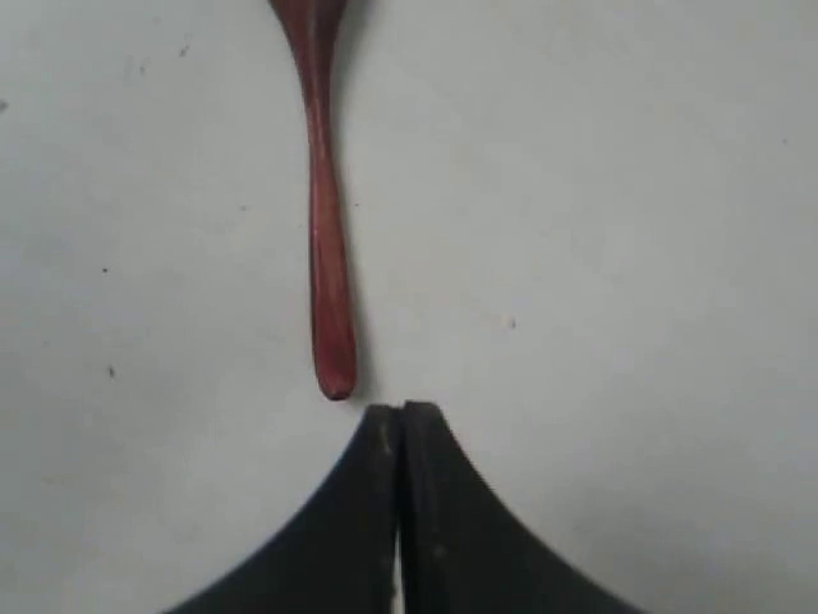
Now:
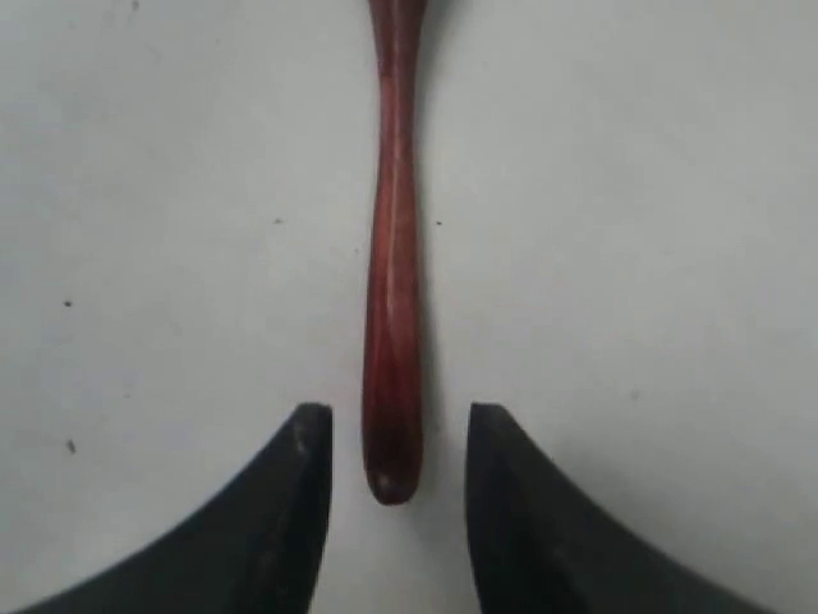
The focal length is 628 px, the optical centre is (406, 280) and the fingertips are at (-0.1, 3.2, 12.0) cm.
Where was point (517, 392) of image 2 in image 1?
[426, 326]
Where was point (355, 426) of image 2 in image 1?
[308, 347]
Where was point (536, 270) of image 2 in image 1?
[431, 236]
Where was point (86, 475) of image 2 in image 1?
[121, 392]
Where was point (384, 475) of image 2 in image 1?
[330, 380]
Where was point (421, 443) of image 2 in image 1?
[354, 356]
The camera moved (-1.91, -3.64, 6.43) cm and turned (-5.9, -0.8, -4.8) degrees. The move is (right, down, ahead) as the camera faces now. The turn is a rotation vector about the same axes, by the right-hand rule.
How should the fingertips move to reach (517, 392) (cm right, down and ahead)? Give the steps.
Match in image 1: (426, 326)
Lens distortion: small
Without the rotation = (426, 326) rotated by (5.9, 0.8, 4.8) degrees = (434, 263)
Disparity in y = 263 − 392 = -129 px
Pixels from centre = 263 − 280 = -17 px
Depth = (focal length × move down − pixels from centre × move ahead) / disparity = (628 × (-3.64) − (-17) × 6.43) / (-129) = (-2285.92 − (-109.31)) / (-129) = -2176.61 / (-129) = 16.9 cm
Right of the camera = (x − centre x) × depth / focal length = (517 − 406) × 16.9 / 628 = 3.0 cm
Down from the camera = (y − centre y) × depth / focal length = (392 − 280) × 16.9 / 628 = 3.0 cm
Offset = (right, down, depth) − fingertips = (3.0, 3.0, 16.9) − (-0.1, 3.2, 12.0) = (3.1, -0.2, 4.9) cm
Is that point where the fingertips would close? no
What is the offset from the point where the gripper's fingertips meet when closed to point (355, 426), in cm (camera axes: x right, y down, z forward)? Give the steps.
Match in image 1: (308, 347)
Lens distortion: small
Without the rotation = (308, 347) rotated by (5.9, 0.8, 4.8) degrees = (315, 274)
Disparity in y = 274 − 426 = -152 px
Pixels from centre = 274 − 280 = -6 px
Depth = (focal length × move down − pixels from centre × move ahead) / disparity = (628 × (-3.64) − (-6) × 6.43) / (-152) = (-2285.92 − (-38.58)) / (-152) = -2247.34 / (-152) = 14.8 cm
Right of the camera = (x − centre x) × depth / focal length = (355 − 406) × 14.8 / 628 = -1.2 cm
Down from the camera = (y − centre y) × depth / focal length = (426 − 280) × 14.8 / 628 = 3.4 cm
Offset = (right, down, depth) − fingertips = (-1.2, 3.4, 14.8) − (-0.1, 3.2, 12.0) = (-1.1, 0.2, 2.8) cm
Is that point where the fingertips would close? no
